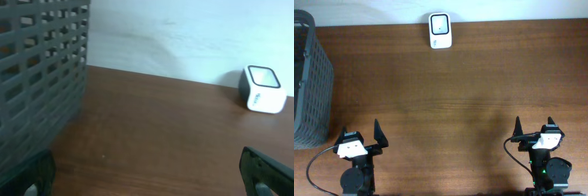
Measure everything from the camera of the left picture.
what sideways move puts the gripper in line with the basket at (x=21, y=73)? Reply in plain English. The side offset from the fingertips to the basket at (x=21, y=73) works out to 13.9 centimetres to the left.
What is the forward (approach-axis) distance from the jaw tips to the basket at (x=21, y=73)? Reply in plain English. The forward offset of the basket at (x=21, y=73) from the gripper's fingertips along the gripper's pointing direction is 12.0 centimetres.
